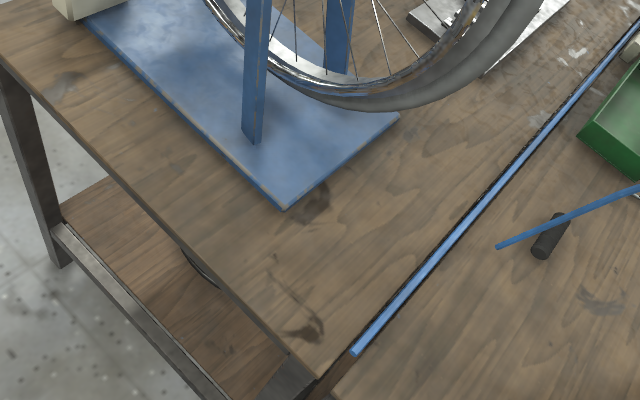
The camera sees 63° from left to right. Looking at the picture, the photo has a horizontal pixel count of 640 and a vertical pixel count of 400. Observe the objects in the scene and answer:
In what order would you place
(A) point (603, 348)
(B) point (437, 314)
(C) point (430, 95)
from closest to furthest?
(C) point (430, 95) < (B) point (437, 314) < (A) point (603, 348)

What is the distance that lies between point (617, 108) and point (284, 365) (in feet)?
2.944

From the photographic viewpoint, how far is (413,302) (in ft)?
2.410

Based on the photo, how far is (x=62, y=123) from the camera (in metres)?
0.775

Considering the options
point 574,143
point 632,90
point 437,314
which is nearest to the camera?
point 437,314

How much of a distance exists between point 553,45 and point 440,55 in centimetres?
76.6

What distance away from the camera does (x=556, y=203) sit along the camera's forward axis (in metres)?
0.917

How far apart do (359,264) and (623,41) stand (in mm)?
958

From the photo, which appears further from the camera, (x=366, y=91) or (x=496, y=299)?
(x=496, y=299)

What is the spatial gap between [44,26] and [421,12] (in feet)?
2.289

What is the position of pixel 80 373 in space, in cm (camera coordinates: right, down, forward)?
(-61.4, 44.5, 134.2)

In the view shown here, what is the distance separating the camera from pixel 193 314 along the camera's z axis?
4.094 feet

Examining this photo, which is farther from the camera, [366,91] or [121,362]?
[121,362]

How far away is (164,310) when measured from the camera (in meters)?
1.234

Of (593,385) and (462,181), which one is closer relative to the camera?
(593,385)

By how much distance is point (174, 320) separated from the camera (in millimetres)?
1228

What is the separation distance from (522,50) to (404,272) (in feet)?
2.156

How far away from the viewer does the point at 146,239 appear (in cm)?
131.4

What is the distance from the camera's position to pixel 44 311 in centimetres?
139.6

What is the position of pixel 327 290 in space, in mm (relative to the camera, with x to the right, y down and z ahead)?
(10, 122, 708)

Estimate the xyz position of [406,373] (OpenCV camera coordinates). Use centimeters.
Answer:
(11.2, 22.4, 67.7)

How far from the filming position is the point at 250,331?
1264mm

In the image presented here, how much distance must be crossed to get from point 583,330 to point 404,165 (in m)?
0.370
